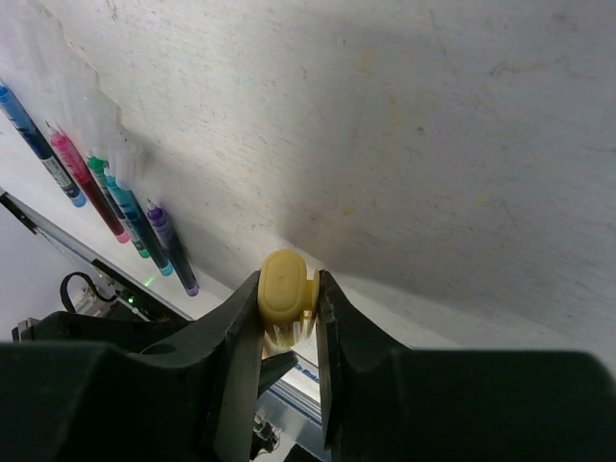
The approach depth from the fingertips to the purple pen at (157, 216) is about 62 mm.
The purple pen at (157, 216) lies to the gripper's left.
The z-distance from the camera to the yellow highlighter at (287, 295) is 111 mm.
